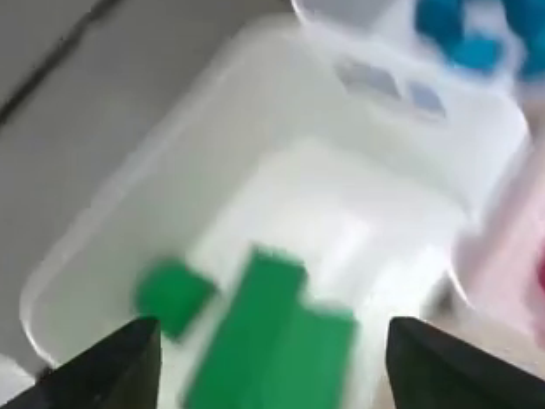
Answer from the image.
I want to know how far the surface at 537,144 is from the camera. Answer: 0.310 m
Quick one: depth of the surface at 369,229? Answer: 0.311 m
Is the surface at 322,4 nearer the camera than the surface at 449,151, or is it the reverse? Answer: the surface at 449,151
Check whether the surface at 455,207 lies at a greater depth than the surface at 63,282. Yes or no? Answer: yes
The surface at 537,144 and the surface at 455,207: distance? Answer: 0.051 m
